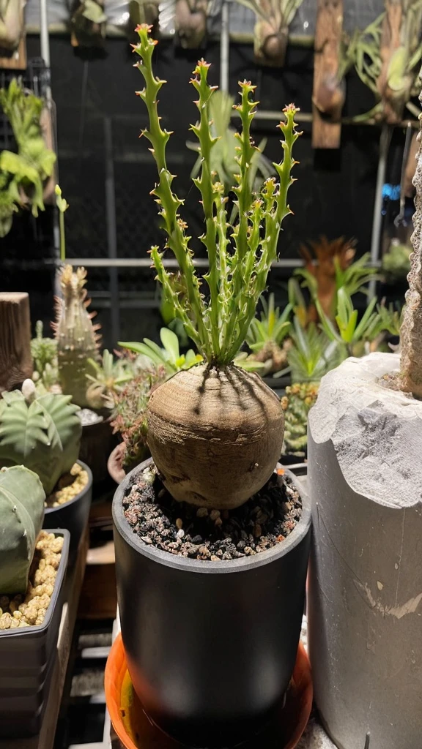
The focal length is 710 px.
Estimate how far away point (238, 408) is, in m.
0.402
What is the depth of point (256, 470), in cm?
41.2
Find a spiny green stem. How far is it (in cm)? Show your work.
Pixel: (220, 238)
Edges: (200, 61), (230, 361)
Apparent size = sqrt((230 - 200)^2 + (361 - 61)^2) = 301 px
Real size: about 17.0 cm
Depth = focal length * real size / apparent size = 710 * 17.0 / 301 = 40.1 cm
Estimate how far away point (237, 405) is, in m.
0.403
